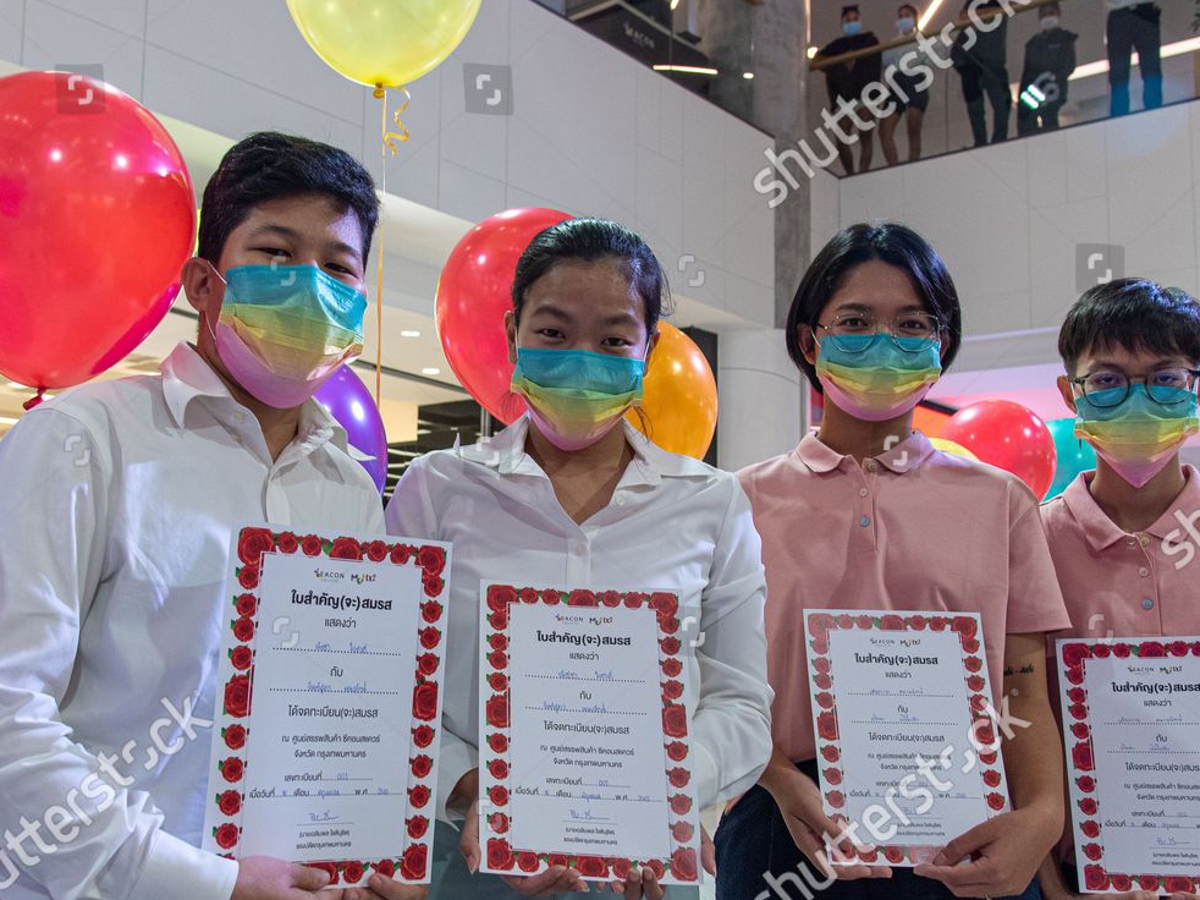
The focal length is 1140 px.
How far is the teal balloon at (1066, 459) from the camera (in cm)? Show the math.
Opposite edges: (1062, 418), (1058, 495)
True size: about 35.6 cm
Size in pixels = sqrt((1062 - 1058)^2 + (495 - 418)^2) = 77 px
Depth = focal length * true size / size in pixels = 1140 * 35.6 / 77 = 527.1 cm
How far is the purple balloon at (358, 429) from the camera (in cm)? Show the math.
Opposite edges: (318, 389), (383, 494)
True size: about 28.3 cm
Size in pixels = sqrt((383 - 318)^2 + (494 - 389)^2) = 123 px
Depth = focal length * true size / size in pixels = 1140 * 28.3 / 123 = 262.3 cm
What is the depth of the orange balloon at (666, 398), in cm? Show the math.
Opposite edges: (698, 345), (662, 449)
True size: about 30.0 cm
Size in pixels = sqrt((698 - 662)^2 + (449 - 345)^2) = 110 px
Depth = focal length * true size / size in pixels = 1140 * 30.0 / 110 = 310.9 cm
